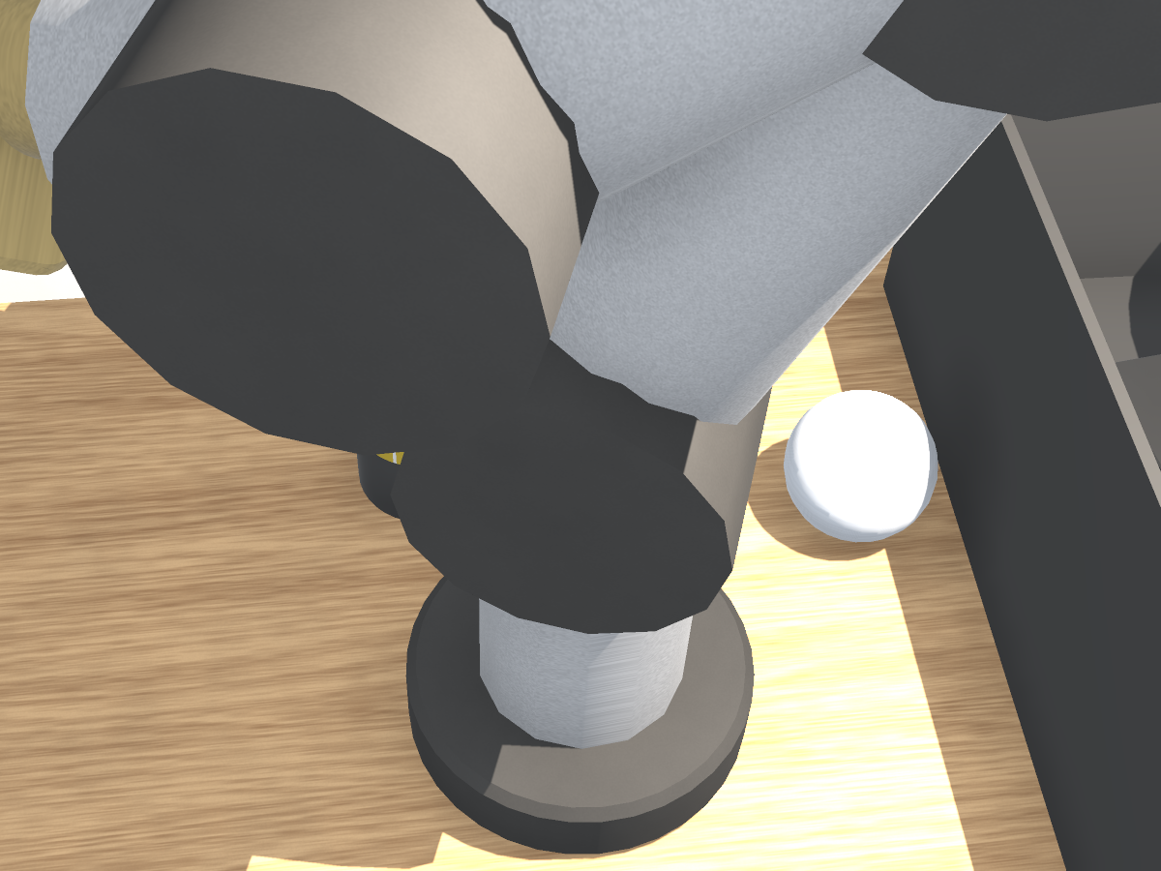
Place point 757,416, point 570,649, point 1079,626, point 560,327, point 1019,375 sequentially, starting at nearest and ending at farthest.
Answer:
point 560,327
point 757,416
point 570,649
point 1079,626
point 1019,375

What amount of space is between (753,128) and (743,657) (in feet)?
1.03

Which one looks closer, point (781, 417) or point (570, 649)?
point (570, 649)

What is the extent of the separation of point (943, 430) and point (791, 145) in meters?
0.40

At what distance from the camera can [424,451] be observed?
0.48 meters

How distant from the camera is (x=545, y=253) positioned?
32.3 centimetres

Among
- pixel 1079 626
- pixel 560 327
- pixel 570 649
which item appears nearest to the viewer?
pixel 560 327

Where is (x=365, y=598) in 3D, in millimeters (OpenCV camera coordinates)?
(-92, 70, 712)

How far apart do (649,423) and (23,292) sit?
79.8cm

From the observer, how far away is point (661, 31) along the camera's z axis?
32.7 cm

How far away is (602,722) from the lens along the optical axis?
0.62m

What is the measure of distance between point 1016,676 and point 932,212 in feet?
0.71

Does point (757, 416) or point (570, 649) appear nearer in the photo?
point (757, 416)

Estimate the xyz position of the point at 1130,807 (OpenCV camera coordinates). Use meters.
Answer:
(0.193, 0.131, 0.582)

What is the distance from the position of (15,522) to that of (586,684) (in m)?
0.29

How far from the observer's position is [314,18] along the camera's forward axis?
1.009ft

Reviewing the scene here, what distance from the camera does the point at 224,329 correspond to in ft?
1.16

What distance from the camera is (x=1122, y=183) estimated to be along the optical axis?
0.80 meters

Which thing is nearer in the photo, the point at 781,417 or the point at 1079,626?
the point at 1079,626

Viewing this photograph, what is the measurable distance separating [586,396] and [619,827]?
0.737ft

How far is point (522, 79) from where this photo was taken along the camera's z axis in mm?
325

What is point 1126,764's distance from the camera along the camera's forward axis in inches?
22.98

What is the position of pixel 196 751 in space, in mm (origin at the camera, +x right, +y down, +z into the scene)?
(-153, 126, 663)
